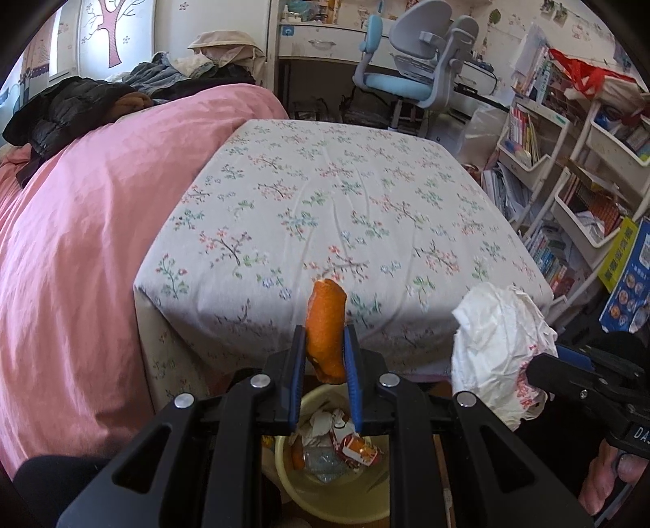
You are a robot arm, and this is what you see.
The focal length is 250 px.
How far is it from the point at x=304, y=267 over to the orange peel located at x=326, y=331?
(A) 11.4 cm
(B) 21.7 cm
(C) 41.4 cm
(A) 11.4 cm
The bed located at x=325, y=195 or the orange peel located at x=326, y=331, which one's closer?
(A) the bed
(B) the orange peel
(B) the orange peel
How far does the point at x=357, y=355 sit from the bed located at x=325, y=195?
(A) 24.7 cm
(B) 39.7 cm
(A) 24.7 cm
